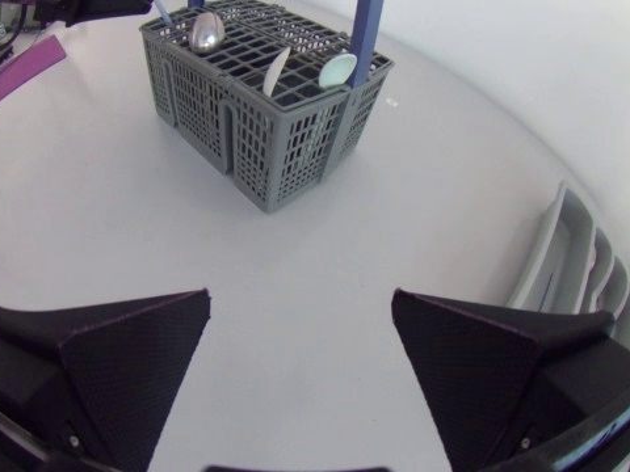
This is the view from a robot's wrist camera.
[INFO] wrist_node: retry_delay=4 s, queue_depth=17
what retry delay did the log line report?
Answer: 4 s
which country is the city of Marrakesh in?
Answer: Marrakesh is in Morocco.
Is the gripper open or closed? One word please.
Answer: Open
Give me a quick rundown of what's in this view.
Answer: A grey plastic cutlery basket with a grid top and a blue handle sits on a white surface, with a few utensils poking out of it. Part of a grey divided tray shows at the right edge. Two dark gripper fingers come in from the lower left and lower right.
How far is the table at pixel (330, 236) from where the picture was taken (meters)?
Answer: 0.273 m
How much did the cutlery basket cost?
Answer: Can't tell from a photo.
